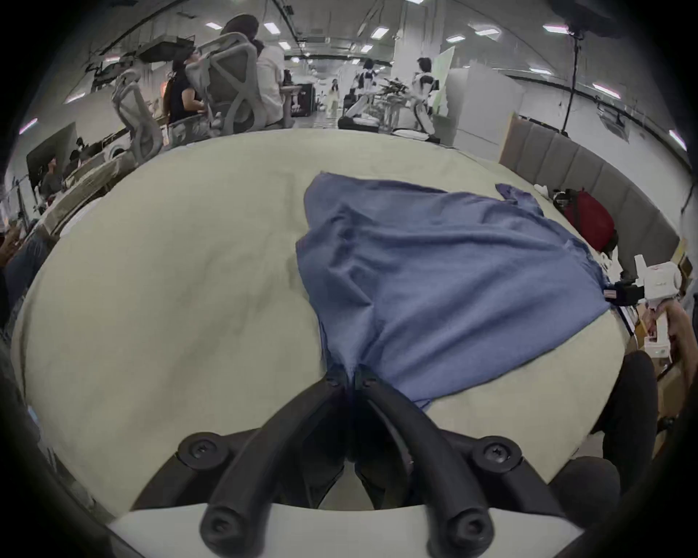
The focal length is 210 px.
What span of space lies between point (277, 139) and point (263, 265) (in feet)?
2.089

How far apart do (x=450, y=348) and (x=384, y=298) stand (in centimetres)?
6.3

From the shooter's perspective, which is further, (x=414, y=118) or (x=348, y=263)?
(x=414, y=118)

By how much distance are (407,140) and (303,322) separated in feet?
3.137

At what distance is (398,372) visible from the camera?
0.410 feet

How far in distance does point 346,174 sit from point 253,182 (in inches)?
6.30

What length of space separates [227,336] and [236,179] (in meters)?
0.305

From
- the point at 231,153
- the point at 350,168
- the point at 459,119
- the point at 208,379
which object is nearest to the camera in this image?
the point at 208,379

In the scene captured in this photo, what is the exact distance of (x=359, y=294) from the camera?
0.482 feet

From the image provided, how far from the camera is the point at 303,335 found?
0.130 m

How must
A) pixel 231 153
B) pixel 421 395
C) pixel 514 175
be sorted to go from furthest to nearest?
pixel 514 175
pixel 231 153
pixel 421 395

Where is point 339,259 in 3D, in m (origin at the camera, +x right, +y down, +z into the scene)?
(-0.009, -0.017, 0.174)

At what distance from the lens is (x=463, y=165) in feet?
1.956

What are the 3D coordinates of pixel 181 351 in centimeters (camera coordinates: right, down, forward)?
(-11.5, 5.0, 10.6)

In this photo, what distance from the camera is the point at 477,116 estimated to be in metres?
2.051

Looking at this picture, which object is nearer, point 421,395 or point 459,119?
point 421,395

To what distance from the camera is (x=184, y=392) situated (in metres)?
0.089

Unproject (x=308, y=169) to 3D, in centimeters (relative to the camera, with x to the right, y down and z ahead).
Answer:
(-7.7, -20.5, 34.6)

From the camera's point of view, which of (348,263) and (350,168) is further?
(350,168)

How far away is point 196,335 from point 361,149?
1.884ft

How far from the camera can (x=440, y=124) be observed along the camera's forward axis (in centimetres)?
270.7

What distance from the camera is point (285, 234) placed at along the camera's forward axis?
0.658ft

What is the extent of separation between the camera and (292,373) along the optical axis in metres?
0.112
